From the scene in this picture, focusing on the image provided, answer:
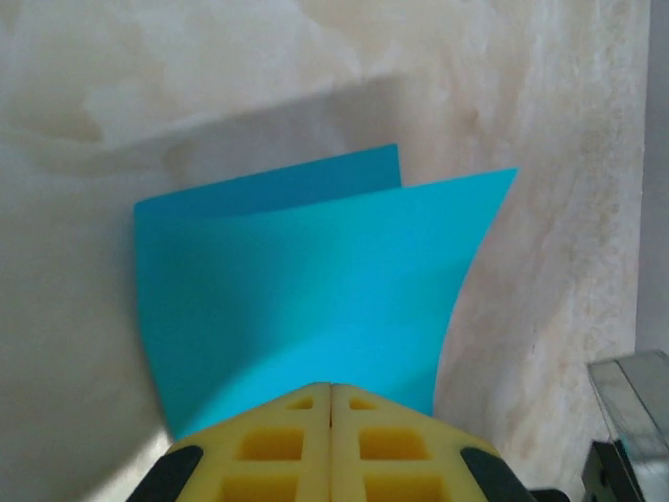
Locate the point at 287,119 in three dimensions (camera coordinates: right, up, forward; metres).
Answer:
(-0.011, 0.036, 0.110)

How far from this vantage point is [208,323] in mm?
98

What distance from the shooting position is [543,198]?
0.245 meters

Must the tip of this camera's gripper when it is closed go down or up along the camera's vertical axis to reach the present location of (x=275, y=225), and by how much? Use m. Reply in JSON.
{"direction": "up", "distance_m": 0.042}

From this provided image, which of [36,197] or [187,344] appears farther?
[187,344]

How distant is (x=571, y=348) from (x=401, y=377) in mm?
226

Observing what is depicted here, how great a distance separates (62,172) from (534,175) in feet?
0.761

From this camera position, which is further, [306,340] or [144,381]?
[306,340]

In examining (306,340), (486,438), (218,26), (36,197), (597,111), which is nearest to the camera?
(36,197)

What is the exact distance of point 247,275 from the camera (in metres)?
0.102

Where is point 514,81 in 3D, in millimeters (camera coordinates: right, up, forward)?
(94, 87, 205)

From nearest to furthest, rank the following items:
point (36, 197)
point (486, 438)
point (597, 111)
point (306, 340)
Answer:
point (36, 197), point (306, 340), point (486, 438), point (597, 111)

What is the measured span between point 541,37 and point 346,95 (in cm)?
16.7

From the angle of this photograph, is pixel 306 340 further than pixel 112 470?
Yes

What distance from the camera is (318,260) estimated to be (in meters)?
0.117

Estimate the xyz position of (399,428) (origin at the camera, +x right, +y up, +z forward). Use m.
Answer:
(0.013, -0.030, 0.071)

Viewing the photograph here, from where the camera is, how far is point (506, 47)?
0.640 ft

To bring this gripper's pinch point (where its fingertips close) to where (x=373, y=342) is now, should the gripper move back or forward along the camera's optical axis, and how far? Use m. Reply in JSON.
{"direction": "forward", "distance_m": 0.047}

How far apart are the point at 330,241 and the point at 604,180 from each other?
0.326 metres

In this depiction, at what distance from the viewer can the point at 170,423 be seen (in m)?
0.094

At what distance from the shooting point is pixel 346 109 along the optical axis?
125mm

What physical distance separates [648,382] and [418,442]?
0.319ft

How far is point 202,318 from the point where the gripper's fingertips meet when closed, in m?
0.036

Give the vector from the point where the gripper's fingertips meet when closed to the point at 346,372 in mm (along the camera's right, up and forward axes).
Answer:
(5, -4, 40)

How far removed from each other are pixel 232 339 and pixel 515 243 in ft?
0.577

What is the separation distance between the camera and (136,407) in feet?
0.291

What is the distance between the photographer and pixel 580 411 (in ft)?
1.144
